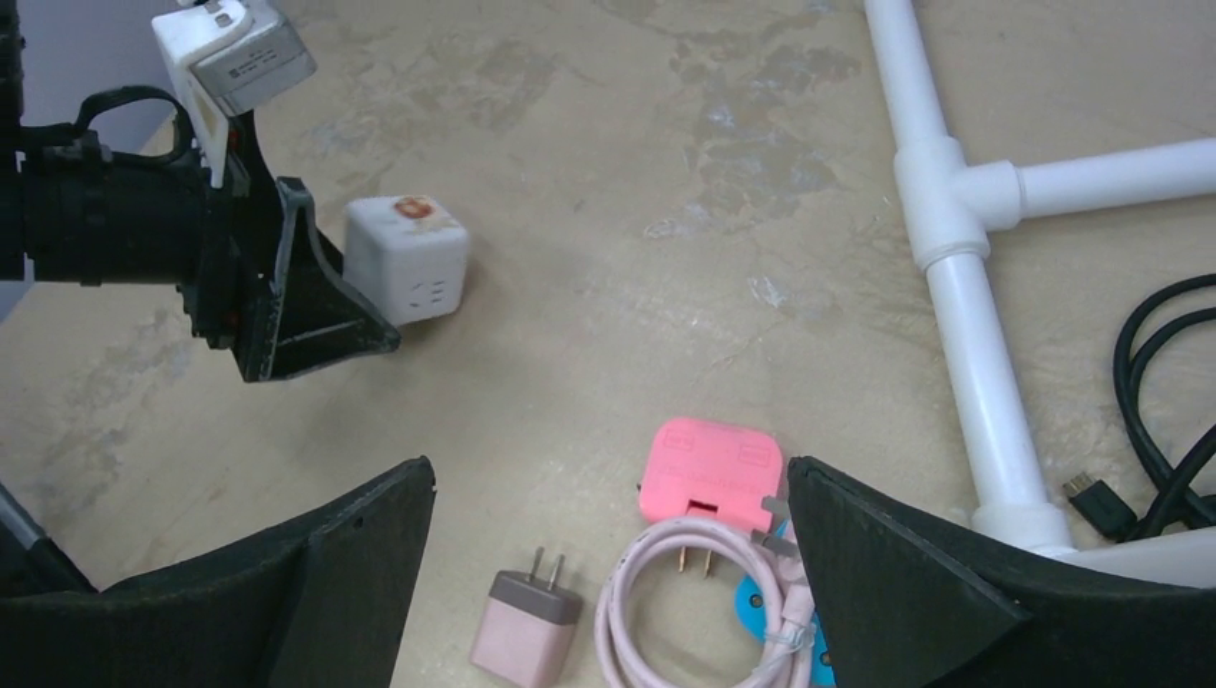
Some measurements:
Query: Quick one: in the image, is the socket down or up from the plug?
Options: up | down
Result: up
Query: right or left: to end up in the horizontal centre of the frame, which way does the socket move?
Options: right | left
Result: right
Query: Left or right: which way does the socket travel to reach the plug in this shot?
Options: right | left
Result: right
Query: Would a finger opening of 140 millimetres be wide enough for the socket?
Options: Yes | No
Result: Yes
